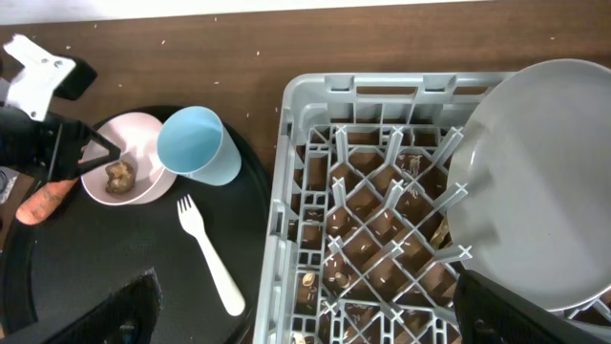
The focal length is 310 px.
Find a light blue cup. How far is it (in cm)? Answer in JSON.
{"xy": [198, 153], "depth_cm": 37.6}
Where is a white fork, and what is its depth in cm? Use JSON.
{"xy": [189, 216], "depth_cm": 37.8}
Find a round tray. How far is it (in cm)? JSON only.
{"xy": [73, 258], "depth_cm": 39.5}
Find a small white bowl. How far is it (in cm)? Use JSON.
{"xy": [130, 130], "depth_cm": 41.2}
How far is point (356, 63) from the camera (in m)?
0.432
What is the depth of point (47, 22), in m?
0.563
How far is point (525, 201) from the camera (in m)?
0.257
